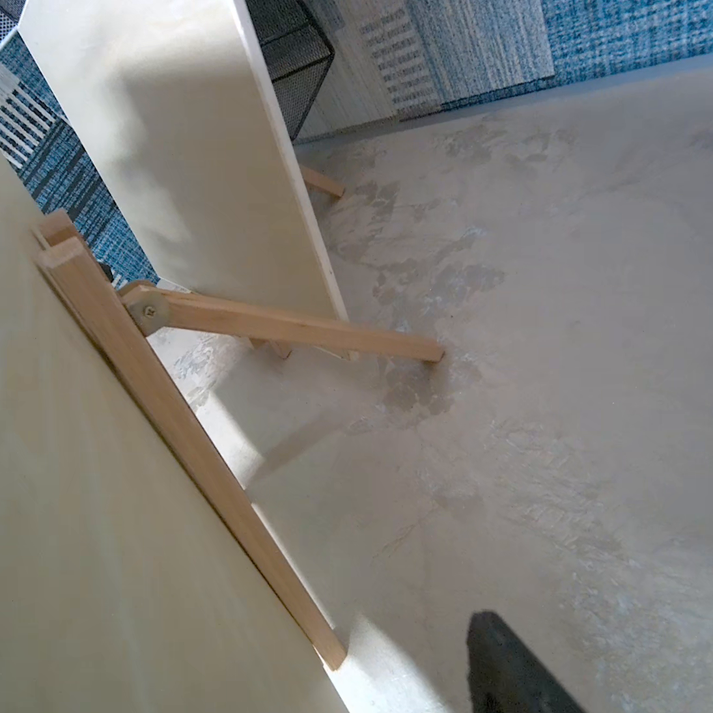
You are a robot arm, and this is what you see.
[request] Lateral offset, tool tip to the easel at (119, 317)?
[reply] Left 8.1 centimeters.
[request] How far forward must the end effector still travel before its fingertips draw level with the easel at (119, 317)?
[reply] 10.0 centimeters.
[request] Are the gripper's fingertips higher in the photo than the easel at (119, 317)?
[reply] No.
